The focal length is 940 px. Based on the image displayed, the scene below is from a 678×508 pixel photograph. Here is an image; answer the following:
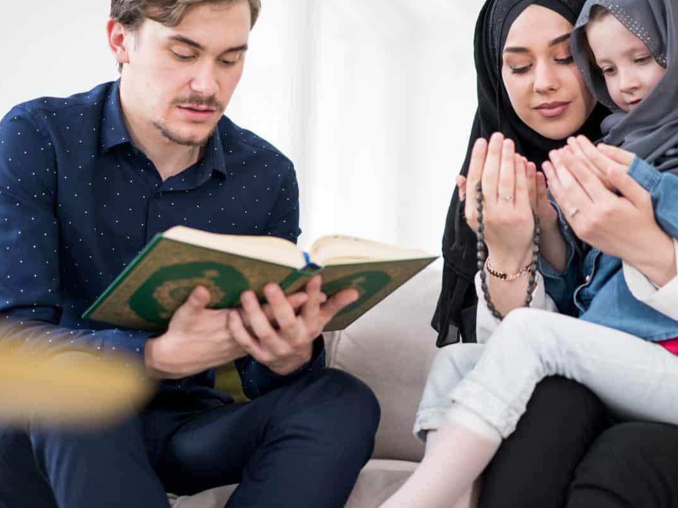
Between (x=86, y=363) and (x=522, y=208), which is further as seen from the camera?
(x=522, y=208)

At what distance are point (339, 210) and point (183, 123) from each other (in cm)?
290

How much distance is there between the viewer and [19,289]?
4.65ft

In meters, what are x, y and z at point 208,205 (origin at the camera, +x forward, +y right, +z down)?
(1.64, -0.23, -0.08)

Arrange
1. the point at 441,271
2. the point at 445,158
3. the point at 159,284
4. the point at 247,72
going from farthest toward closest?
the point at 445,158 > the point at 247,72 > the point at 441,271 > the point at 159,284

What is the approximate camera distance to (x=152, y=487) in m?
1.21

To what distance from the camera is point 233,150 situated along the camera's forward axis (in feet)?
5.63

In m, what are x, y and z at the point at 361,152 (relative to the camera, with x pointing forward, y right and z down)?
(4.72, 0.11, -0.51)

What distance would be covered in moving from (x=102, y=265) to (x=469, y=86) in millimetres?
3672

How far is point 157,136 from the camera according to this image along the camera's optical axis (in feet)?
5.33

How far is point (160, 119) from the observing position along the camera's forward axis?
156 cm

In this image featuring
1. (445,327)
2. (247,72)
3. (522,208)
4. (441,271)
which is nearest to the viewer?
(522,208)

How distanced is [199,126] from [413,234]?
11.6 ft

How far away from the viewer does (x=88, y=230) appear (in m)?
1.55

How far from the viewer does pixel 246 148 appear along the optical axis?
68.1 inches

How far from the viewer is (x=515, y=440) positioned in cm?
121

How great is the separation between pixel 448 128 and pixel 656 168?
3.62 meters

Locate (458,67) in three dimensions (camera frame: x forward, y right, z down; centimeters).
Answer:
(498, 64, -99)

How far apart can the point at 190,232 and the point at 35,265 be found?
42 centimetres

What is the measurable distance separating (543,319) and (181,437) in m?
0.58

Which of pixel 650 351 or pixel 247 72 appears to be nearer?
pixel 650 351

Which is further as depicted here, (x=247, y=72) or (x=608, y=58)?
(x=247, y=72)

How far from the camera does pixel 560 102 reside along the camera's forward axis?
164cm
